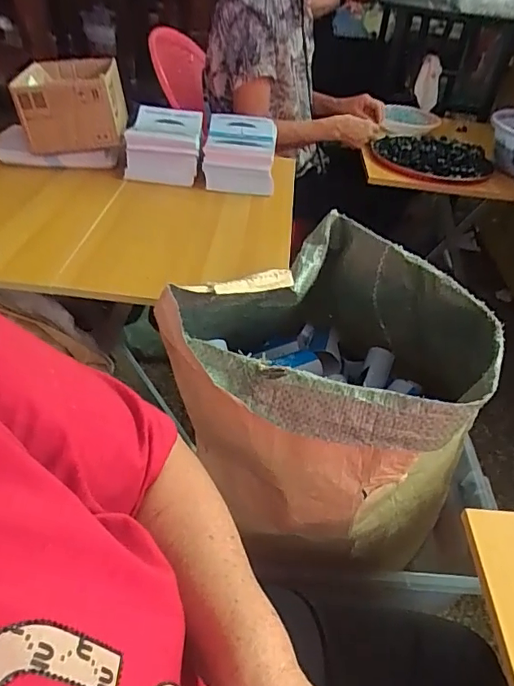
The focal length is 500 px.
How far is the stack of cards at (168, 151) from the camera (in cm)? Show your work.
Endpoints: (163, 107), (163, 184)
Actual size ≈ 14.0 cm
Size in the image = 184 - 107 = 77 px
Depth = focal length · actual size / size in the image = 500 · 14.0 / 77 = 90.9 cm
